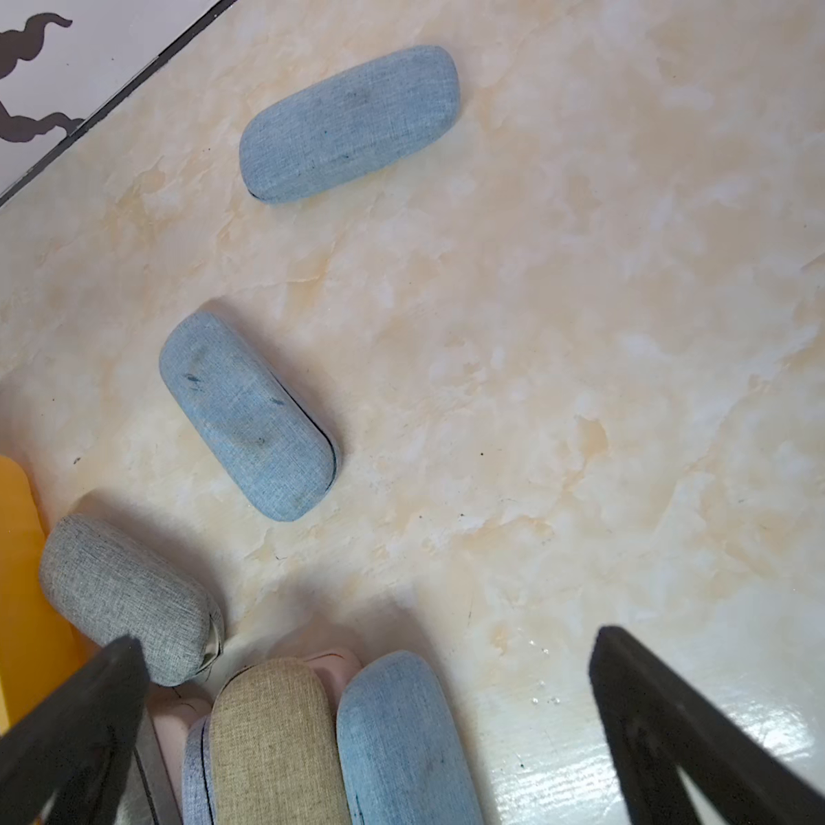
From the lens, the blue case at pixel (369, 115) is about 0.303m away.
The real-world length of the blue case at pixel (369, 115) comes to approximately 0.160m.
